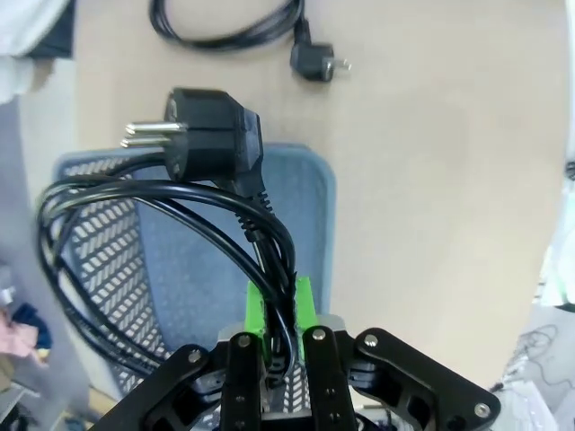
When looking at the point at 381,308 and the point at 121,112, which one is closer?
the point at 121,112

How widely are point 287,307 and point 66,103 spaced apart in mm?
1539

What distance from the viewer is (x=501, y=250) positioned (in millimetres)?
337

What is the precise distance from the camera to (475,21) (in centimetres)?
25.5

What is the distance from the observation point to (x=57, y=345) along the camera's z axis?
5.691 feet

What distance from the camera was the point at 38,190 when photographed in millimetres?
1331

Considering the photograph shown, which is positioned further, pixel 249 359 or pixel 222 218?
pixel 222 218

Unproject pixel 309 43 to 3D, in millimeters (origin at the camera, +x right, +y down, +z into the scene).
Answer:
(18, -160, 265)

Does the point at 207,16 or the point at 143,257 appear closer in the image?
the point at 207,16

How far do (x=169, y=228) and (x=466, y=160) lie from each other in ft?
1.105

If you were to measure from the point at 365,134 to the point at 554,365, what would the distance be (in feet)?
7.456

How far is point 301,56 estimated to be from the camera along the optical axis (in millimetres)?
264

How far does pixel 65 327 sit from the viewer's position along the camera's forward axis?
5.431 feet

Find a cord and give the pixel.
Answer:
[266,236]

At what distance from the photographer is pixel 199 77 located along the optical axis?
0.301 m

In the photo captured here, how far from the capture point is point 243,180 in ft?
0.406

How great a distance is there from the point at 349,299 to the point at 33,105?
1676 millimetres

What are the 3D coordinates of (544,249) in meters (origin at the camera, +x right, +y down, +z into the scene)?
(0.330, 0.038, 0.331)
